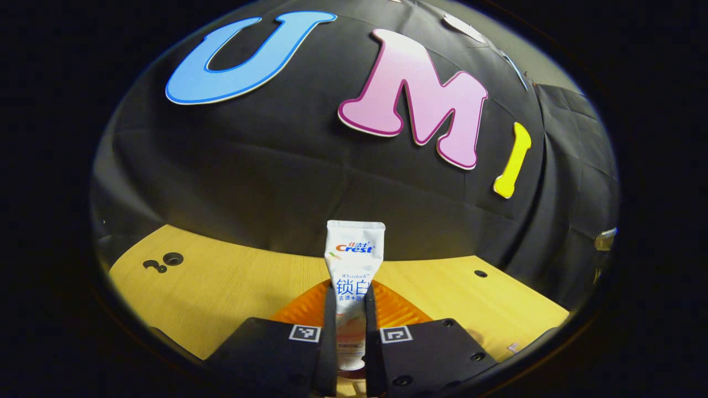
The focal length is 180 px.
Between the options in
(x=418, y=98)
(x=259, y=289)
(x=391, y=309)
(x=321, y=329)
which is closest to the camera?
(x=321, y=329)

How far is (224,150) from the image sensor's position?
0.240 meters

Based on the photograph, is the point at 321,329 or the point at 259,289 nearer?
the point at 321,329

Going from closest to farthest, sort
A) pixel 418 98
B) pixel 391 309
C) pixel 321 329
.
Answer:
1. pixel 321 329
2. pixel 391 309
3. pixel 418 98

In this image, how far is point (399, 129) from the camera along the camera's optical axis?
0.298 m

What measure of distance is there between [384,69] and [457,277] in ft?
1.947

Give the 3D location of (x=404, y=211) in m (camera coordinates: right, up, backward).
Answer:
(0.113, -0.024, -0.375)

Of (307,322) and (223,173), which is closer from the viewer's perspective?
(307,322)

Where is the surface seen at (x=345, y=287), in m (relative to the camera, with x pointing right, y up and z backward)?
(-0.005, -0.070, -0.116)

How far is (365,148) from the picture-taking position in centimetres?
30.1

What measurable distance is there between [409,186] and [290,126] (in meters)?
0.262

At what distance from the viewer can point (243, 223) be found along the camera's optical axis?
309mm

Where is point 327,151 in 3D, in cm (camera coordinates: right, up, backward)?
(-4.4, 9.9, -28.9)

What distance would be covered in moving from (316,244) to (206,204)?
10.19 inches

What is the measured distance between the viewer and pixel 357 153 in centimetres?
30.2

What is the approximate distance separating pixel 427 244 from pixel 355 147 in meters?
0.339

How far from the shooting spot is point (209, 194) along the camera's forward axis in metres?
0.265

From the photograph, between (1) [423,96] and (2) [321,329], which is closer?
(2) [321,329]

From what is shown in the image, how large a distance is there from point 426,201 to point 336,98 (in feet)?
1.005

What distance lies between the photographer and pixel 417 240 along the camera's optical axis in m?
0.423

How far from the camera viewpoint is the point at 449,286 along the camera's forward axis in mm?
344

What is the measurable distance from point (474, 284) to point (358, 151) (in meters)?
0.487

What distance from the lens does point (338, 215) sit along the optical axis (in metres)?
0.345
